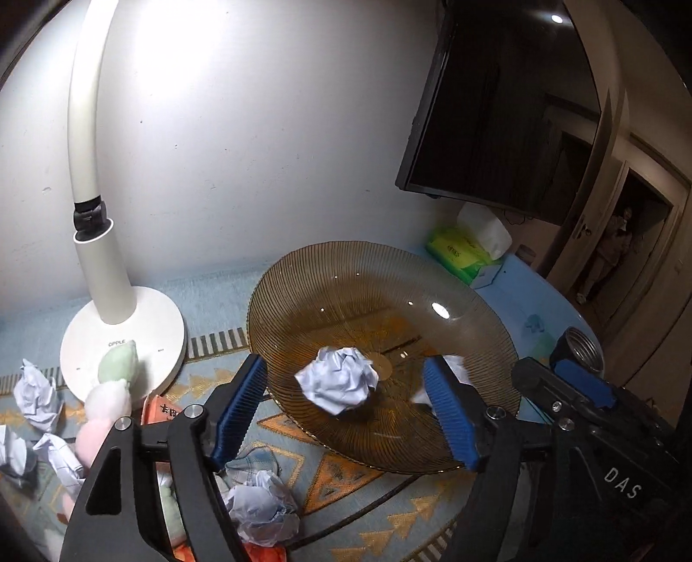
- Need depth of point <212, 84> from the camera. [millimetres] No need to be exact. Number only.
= 183
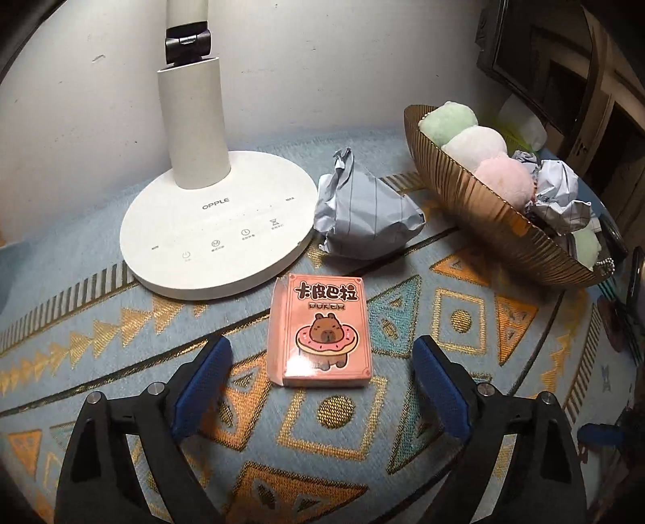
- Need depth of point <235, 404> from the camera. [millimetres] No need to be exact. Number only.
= 102
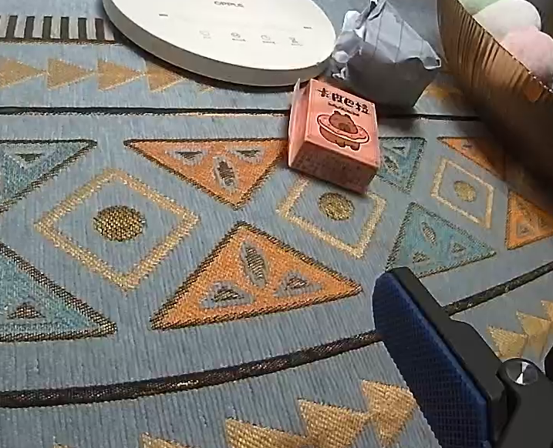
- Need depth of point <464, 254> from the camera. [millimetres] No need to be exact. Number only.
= 234
